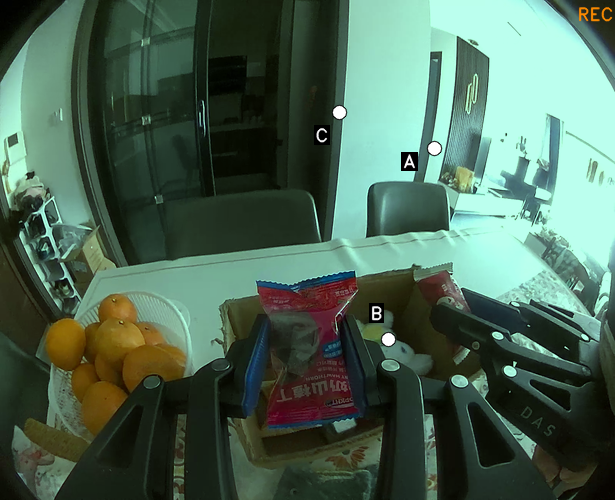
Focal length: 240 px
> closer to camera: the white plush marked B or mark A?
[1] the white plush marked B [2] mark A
1
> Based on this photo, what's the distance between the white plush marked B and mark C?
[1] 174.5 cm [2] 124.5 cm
2
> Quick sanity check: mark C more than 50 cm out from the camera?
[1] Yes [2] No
1
